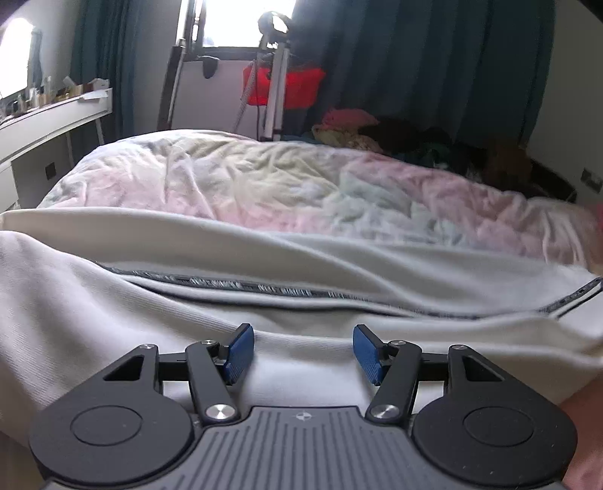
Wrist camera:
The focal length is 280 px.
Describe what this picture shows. A black gripper is in front of pale fabric with a dark trim, spread over a bed with pastel bedding, with curtains and a window behind.
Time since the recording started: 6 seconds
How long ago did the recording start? 6 seconds ago
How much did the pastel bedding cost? I can't tell its price from the photo.
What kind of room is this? A bedroom
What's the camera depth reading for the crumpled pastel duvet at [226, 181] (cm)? about 41.2 centimeters
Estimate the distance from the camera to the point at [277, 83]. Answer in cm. about 91.8 centimeters
